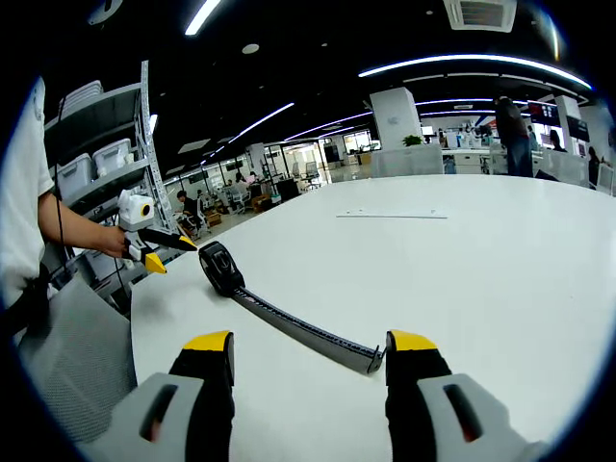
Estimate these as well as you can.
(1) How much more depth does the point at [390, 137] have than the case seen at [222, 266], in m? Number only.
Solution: 4.09
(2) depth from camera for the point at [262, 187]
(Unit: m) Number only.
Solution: 5.03
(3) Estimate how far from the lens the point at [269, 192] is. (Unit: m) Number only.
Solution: 5.07
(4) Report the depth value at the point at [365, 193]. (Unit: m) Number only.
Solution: 0.74
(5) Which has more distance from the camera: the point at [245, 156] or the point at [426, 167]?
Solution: point at [245, 156]
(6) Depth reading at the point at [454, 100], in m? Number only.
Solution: 3.79
